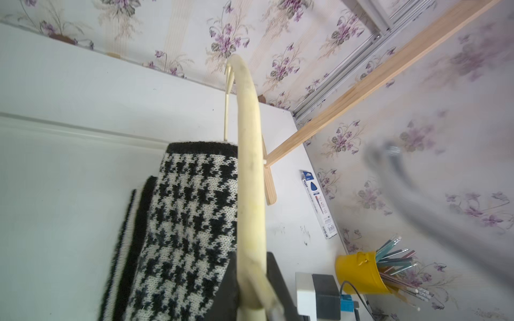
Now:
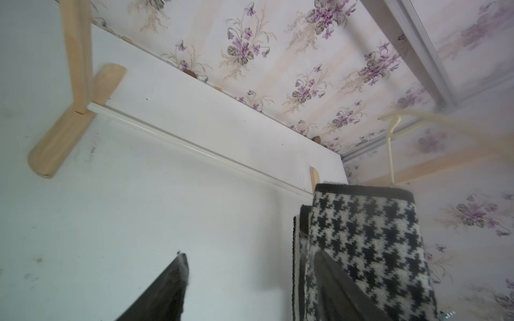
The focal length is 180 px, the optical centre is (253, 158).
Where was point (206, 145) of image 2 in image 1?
[94, 125]
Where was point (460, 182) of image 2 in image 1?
[401, 110]
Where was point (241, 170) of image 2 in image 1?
[152, 147]
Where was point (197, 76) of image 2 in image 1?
[75, 42]
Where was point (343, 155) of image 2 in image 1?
[295, 111]
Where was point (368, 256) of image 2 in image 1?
moved
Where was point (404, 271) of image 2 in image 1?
moved
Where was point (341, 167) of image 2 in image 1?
[291, 124]
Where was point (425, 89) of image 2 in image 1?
[356, 17]
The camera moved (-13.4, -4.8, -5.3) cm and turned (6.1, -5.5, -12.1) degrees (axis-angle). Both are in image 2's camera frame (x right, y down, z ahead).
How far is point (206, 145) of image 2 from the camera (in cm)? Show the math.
Same point in image 1: (94, 125)
Lens distortion: small
Without the rotation = (94, 125) rotated by (-6.1, 5.5, 12.1) degrees = (133, 118)
Disparity in x = 133 - 206 = -73 px
Pixels from centre = 133 - 253 = -120 px
Depth = (focal length * move right - pixels from centre * move ahead) / disparity = (180 * (-13.4) - (-120) * (-5.3)) / (-73) = (-2412 - 636) / (-73) = -3048 / (-73) = 41.8 cm
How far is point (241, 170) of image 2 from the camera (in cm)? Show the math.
Same point in image 1: (152, 147)
Lens distortion: small
Without the rotation = (152, 147) rotated by (-6.1, 5.5, 12.1) degrees = (176, 148)
Disparity in x = 176 - 241 = -65 px
Pixels from centre = 176 - 253 = -77 px
Depth = (focal length * move right - pixels from centre * move ahead) / disparity = (180 * (-13.4) - (-77) * (-5.3)) / (-65) = (-2412 - 408.1) / (-65) = -2820.1 / (-65) = 43.4 cm
